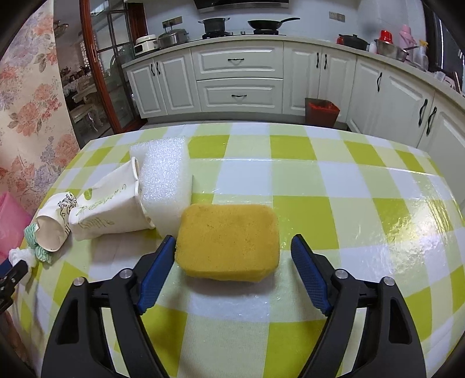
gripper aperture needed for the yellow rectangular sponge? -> 67 mm
